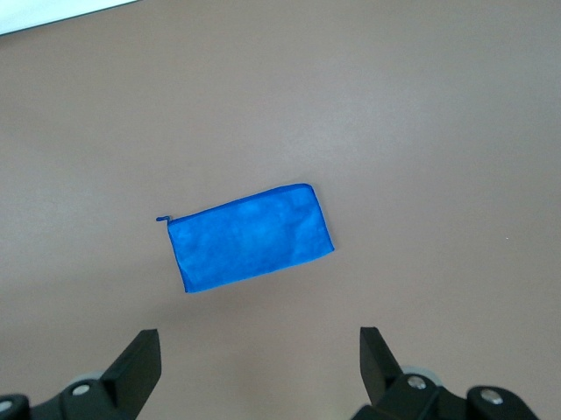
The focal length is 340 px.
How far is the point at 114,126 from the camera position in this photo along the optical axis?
65.6cm

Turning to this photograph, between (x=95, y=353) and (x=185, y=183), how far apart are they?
0.390m

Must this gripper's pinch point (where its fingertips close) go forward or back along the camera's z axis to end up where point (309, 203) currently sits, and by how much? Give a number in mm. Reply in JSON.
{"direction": "forward", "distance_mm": 446}

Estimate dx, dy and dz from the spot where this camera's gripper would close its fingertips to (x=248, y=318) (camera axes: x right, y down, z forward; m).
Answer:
(-0.057, 0.150, 0.503)

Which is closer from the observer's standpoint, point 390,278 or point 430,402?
point 430,402

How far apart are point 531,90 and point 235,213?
0.592 m

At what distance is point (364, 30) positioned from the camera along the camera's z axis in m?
0.635

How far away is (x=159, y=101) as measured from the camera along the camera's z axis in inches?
25.70

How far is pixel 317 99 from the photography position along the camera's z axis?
0.641 metres

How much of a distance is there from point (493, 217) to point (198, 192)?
0.564m

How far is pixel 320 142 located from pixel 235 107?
176 millimetres

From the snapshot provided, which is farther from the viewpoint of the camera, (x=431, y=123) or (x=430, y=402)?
(x=431, y=123)

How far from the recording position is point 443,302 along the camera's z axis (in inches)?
25.45

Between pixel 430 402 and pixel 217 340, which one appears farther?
pixel 217 340

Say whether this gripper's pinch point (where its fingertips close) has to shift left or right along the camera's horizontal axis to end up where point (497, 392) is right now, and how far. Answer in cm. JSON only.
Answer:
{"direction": "right", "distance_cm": 7.2}

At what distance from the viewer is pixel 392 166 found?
638 mm

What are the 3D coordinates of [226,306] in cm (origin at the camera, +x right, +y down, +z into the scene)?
(-11.1, 18.8, 66.8)

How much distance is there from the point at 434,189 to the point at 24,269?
81.9cm

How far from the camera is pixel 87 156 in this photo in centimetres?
66.0

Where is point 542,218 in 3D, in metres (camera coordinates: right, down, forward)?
(0.488, 0.013, 0.632)

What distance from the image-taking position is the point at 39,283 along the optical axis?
2.205 feet

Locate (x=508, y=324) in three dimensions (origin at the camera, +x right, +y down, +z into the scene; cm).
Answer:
(43.2, 21.6, 64.2)

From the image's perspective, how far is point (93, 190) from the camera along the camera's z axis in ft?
2.172

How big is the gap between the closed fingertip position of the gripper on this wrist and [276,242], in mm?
460

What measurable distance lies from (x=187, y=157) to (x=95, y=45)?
283mm
